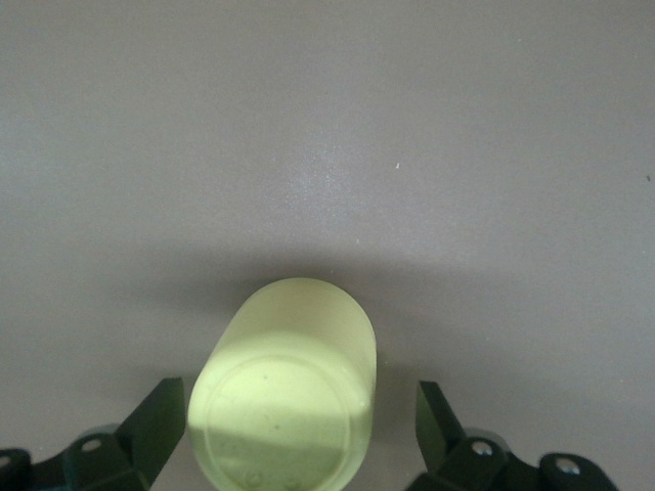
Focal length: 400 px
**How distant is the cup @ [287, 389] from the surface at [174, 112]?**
They're about 15.4 cm apart.

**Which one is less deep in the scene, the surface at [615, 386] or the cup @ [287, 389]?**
It looks like the cup @ [287, 389] is nearer.

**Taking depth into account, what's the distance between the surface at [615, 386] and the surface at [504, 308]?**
That's roughly 7.0 cm.

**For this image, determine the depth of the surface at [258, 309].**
The depth is 15.5 cm.

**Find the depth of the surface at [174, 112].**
Around 20.1 cm.

